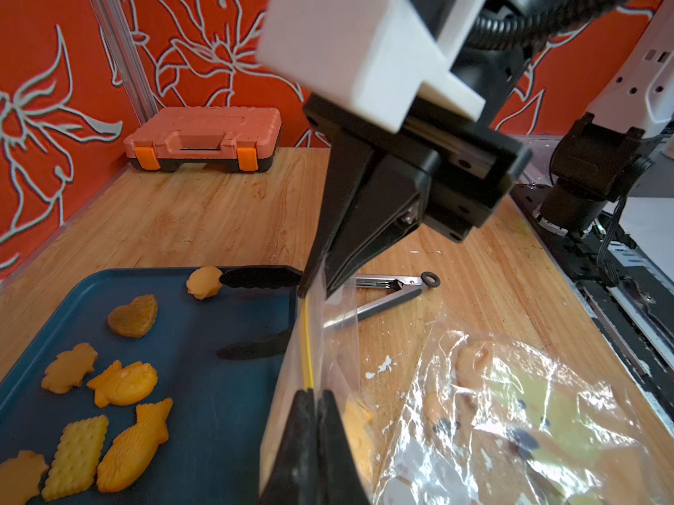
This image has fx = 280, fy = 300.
- Point x=617, y=126 or point x=46, y=381: which one is nearer the camera?
- Point x=46, y=381.
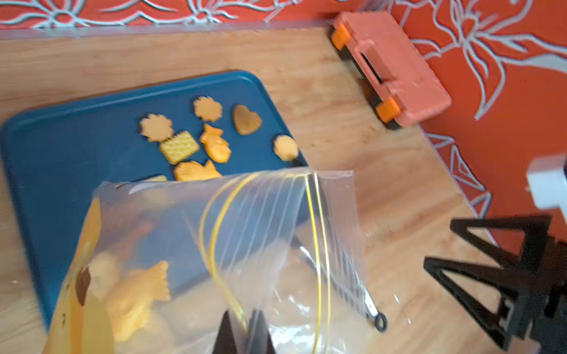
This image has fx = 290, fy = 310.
- Point x=439, y=268 or point x=505, y=114: which one is nearer the camera?
- Point x=439, y=268.
